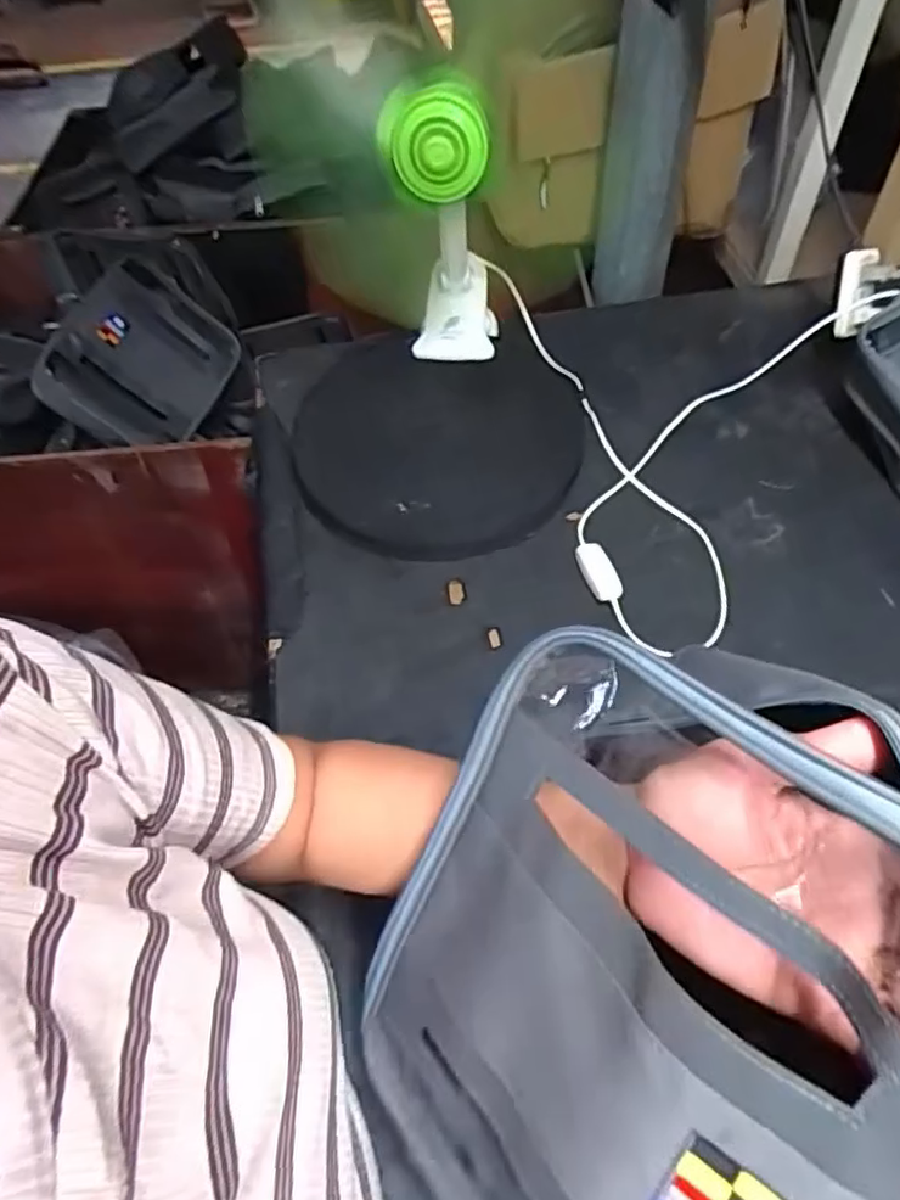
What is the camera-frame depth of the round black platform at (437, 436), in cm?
71.5
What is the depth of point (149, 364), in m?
1.112
